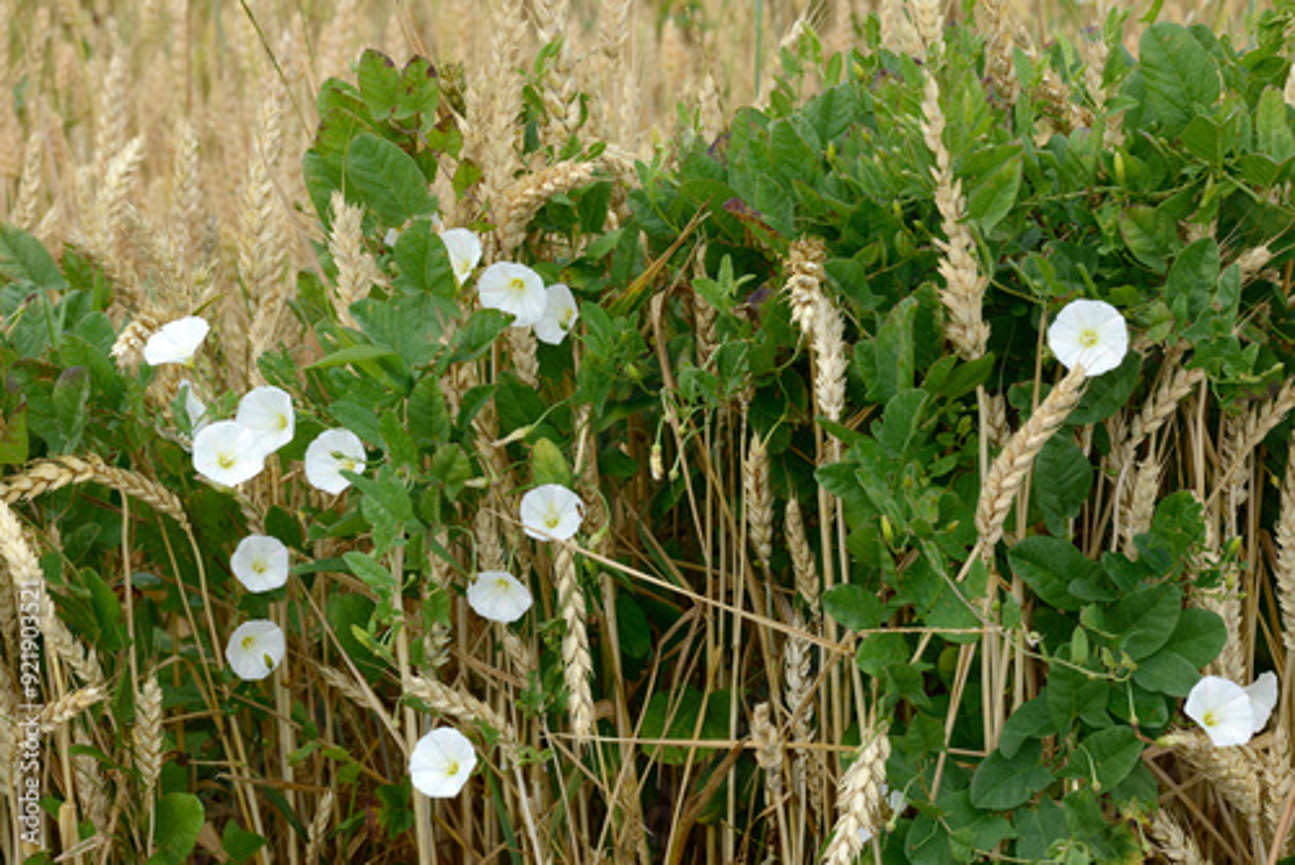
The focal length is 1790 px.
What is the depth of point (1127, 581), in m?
0.615
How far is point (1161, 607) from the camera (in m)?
0.606
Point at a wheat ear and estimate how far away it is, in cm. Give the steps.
Pixel: (576, 643)
Edges: (565, 547), (584, 739)
Apparent size = √((584 - 565)² + (739 - 547)²) = 193 px
True size ≈ 6.7 cm
Distance = focal length × true size / apparent size = 1790 × 6.7 / 193 = 62.1 cm
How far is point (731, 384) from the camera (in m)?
0.637
